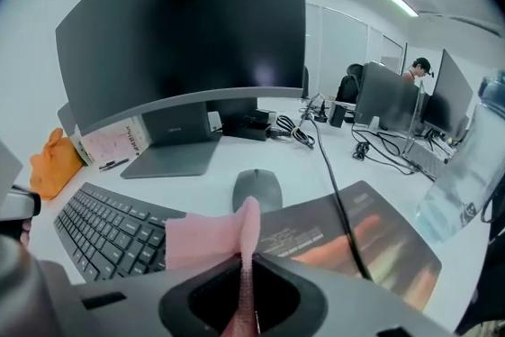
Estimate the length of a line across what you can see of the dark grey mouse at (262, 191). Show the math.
True size ≈ 5.8 cm
Opposite edges: (233, 191), (281, 191)
Size in pixels = 281 - 233 = 48 px
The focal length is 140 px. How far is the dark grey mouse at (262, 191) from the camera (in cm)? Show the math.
Distance = focal length * true size / size in pixels = 140 * 5.8 / 48 = 16.9 cm
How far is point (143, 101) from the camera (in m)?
0.191
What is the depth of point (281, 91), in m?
0.186
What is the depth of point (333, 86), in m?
2.099
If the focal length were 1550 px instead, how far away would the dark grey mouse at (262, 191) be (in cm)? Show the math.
Distance = focal length * true size / size in pixels = 1550 * 5.8 / 48 = 187.3 cm
